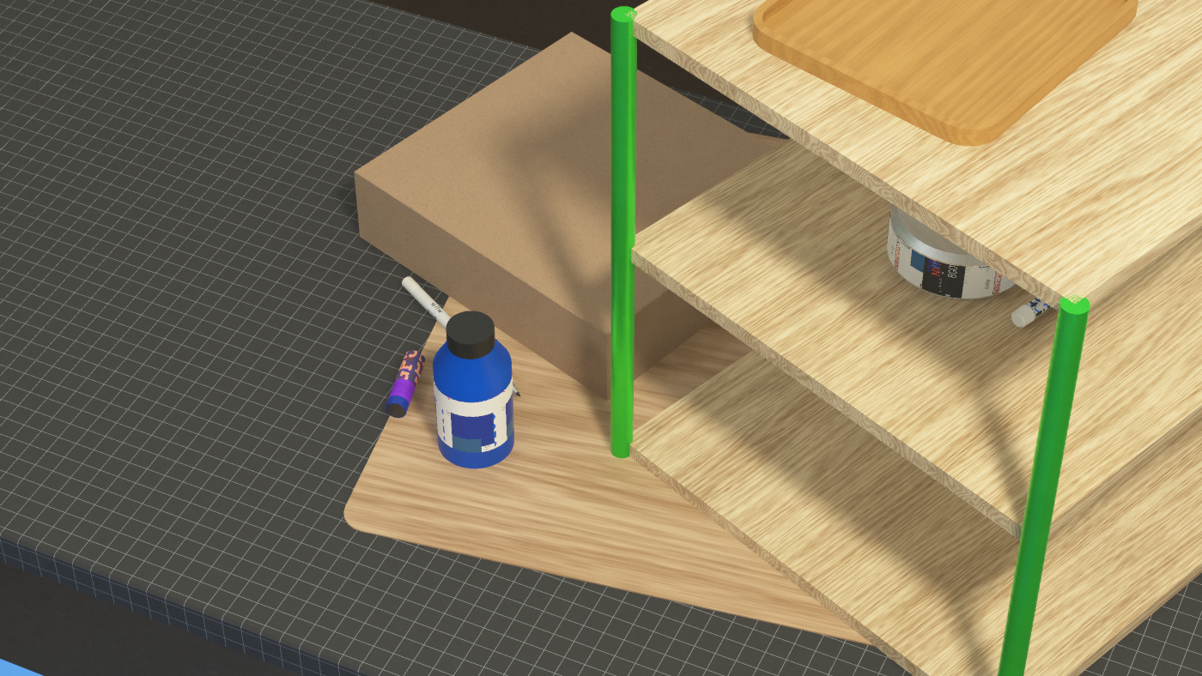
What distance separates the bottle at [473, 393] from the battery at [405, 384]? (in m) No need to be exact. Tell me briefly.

Just about 0.1 m.

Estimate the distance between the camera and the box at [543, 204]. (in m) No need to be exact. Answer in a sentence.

I'd estimate 1.7 m.

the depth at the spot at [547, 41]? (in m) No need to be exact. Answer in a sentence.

That's 3.5 m.

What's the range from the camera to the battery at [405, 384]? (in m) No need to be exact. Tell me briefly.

Around 1.7 m.

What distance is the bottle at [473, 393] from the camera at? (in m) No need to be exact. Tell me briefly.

1.6 m.

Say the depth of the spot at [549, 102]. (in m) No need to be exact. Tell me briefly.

Maybe 1.8 m.

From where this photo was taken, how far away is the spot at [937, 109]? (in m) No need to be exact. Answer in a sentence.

It's 1.3 m away.

